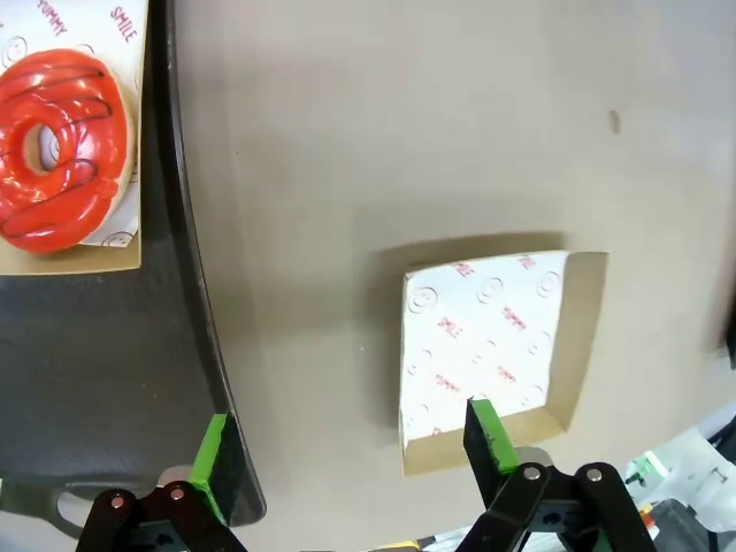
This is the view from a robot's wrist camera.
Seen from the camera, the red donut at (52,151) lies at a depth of 14.5 cm.
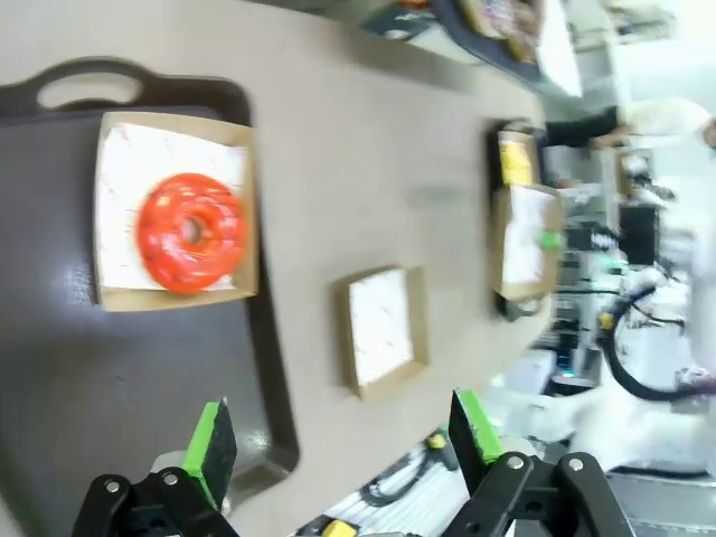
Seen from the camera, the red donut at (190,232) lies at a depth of 29.9 cm.
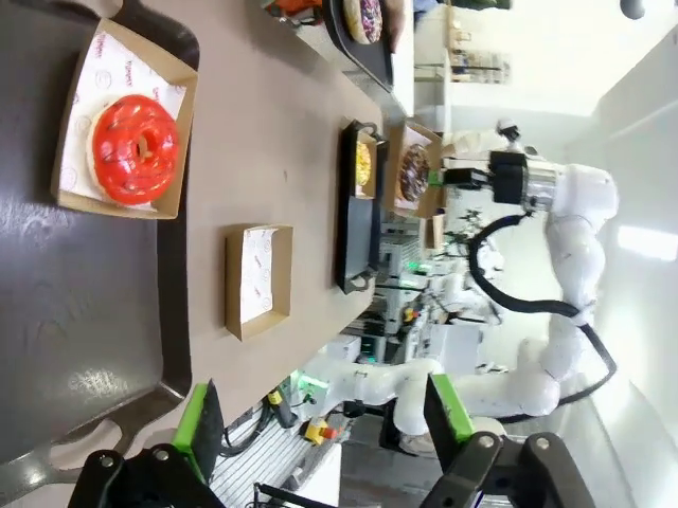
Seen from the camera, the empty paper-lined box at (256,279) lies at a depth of 54.8 cm.
